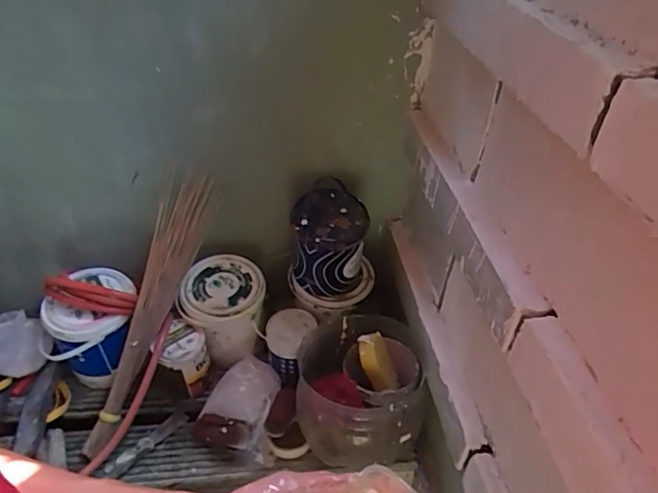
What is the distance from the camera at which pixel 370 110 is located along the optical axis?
1048 millimetres

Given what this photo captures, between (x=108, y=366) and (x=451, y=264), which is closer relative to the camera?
(x=451, y=264)

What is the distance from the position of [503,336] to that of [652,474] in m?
0.216

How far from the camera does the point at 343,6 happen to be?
95.7 cm

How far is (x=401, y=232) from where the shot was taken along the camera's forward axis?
116.2 centimetres

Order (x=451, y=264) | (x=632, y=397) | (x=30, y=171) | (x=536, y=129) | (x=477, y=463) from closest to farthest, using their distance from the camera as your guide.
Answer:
(x=632, y=397) < (x=536, y=129) < (x=477, y=463) < (x=451, y=264) < (x=30, y=171)

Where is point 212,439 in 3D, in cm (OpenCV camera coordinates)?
(-22.4, 36.9, 99.1)

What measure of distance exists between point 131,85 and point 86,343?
492mm

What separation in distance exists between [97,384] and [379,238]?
2.285ft

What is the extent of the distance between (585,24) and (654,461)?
41.1 cm

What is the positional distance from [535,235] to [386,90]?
1.609ft

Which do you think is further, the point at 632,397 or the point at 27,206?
the point at 27,206

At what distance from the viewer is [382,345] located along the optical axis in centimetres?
100.5

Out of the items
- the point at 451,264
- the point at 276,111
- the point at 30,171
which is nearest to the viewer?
the point at 451,264

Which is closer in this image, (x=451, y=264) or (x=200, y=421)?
(x=451, y=264)

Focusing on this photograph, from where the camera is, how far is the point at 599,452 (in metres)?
0.469

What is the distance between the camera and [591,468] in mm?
476

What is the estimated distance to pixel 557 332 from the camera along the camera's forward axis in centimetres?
57.9

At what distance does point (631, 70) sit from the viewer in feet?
1.436

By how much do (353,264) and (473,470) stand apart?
16.63 inches

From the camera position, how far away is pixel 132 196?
1028mm

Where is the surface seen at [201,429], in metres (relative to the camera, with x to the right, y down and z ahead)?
(-0.247, 0.355, 1.004)

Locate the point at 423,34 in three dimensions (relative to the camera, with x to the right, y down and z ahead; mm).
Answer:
(166, -371, 906)
